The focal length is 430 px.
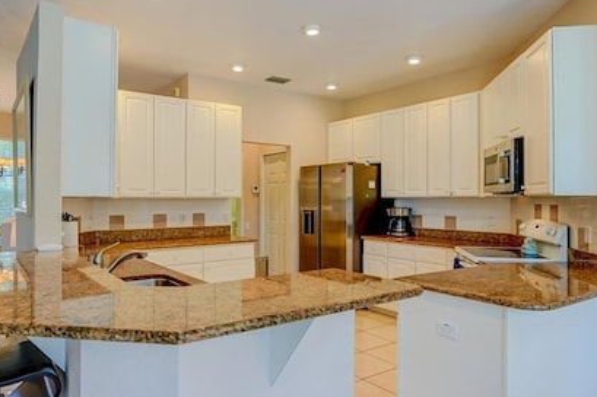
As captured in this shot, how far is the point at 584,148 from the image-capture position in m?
2.60

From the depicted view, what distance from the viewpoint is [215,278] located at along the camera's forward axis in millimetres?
4324

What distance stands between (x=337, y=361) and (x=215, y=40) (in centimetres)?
306

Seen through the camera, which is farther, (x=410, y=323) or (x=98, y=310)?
(x=410, y=323)

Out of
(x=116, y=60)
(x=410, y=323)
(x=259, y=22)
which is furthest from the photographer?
(x=259, y=22)

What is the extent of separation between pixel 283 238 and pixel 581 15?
4.23 meters

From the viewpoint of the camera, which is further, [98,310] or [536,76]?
[536,76]

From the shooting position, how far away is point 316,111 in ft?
19.0

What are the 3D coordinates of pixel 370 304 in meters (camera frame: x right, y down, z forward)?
(0.19, 0.28, 1.14)

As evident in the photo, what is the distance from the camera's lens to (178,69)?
179 inches

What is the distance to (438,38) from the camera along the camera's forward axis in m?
3.72

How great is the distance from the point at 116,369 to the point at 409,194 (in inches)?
161

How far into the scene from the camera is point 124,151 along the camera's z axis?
13.4 feet

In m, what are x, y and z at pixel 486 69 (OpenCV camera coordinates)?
(1.94, -1.33, 4.43)

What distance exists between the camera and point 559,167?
8.61 feet

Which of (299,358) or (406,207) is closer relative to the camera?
(299,358)

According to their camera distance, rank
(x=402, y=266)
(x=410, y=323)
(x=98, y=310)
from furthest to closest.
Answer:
(x=402, y=266) > (x=410, y=323) > (x=98, y=310)

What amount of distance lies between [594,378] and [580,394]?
0.56 feet

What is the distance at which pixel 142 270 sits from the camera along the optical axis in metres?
2.70

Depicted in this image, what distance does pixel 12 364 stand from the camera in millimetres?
1405

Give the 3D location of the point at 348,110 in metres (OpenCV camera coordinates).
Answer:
(0.70, -1.24, 6.04)

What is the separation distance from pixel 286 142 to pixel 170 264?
223 cm

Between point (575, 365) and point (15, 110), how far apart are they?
406cm
